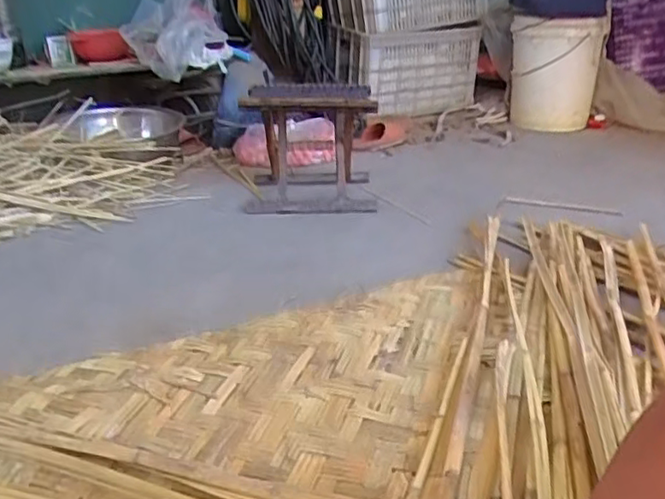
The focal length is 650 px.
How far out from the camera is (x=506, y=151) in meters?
1.79

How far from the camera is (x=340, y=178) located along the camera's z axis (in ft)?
4.95

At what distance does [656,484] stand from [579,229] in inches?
40.07

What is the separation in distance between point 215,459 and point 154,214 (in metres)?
0.85

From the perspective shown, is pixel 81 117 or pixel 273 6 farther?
pixel 273 6

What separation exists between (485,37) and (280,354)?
53.44 inches

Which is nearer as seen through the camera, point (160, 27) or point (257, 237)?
point (257, 237)

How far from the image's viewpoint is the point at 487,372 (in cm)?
80.9

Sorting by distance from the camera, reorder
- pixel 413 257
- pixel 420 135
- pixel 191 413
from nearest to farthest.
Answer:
1. pixel 191 413
2. pixel 413 257
3. pixel 420 135

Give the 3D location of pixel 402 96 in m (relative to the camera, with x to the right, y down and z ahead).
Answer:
(0.205, -0.450, 1.902)

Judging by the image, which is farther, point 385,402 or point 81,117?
point 81,117

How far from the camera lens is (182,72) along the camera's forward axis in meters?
1.65

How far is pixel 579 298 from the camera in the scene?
90.8 cm

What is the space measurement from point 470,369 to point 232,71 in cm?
118.4

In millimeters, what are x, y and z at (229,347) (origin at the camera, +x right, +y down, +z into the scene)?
(-139, 132, 874)

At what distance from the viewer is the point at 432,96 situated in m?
1.96

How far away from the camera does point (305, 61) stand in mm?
1871

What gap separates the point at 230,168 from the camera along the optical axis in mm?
1712

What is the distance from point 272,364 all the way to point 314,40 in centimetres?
121.7

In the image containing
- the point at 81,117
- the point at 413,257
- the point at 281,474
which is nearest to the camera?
the point at 281,474

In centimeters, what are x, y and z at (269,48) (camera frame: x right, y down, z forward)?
(-18.2, -58.4, 187.2)

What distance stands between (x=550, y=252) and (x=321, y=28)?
0.99 m

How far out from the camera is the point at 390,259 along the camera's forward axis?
4.614 feet
